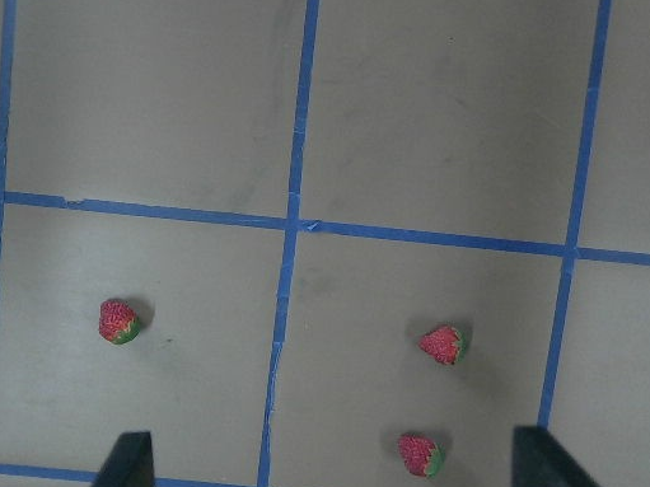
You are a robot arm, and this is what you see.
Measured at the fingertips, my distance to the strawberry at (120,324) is 34.4 cm.
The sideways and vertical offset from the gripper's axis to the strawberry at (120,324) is 14.7 cm left and 5.0 cm down.
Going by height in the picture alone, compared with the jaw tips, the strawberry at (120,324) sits higher.
